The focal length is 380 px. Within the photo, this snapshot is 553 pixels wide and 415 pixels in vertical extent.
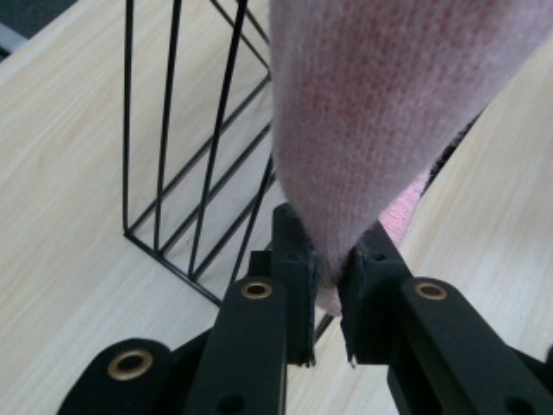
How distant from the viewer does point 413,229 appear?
0.291 meters

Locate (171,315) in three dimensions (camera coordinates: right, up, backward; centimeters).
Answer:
(-7.4, -7.7, -26.8)

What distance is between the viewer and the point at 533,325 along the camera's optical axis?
0.263 m

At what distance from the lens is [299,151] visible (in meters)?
0.076

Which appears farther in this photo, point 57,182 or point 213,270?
point 57,182

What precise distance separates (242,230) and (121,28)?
0.250 m

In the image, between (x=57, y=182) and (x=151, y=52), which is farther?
(x=151, y=52)

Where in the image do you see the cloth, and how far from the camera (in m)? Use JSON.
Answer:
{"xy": [387, 113], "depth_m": 0.061}

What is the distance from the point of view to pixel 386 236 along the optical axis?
9.4 cm

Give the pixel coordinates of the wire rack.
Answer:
(189, 173)

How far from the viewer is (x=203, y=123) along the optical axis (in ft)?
1.091

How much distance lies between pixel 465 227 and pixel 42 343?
324 millimetres

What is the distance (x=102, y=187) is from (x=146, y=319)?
115 mm

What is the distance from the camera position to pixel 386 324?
83mm

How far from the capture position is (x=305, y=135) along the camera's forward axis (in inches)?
2.87

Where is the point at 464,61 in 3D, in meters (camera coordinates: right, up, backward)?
(0.027, 0.021, -0.053)

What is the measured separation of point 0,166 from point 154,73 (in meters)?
0.153

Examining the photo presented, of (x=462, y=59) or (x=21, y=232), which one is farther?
(x=21, y=232)

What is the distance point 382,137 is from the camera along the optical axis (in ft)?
0.213
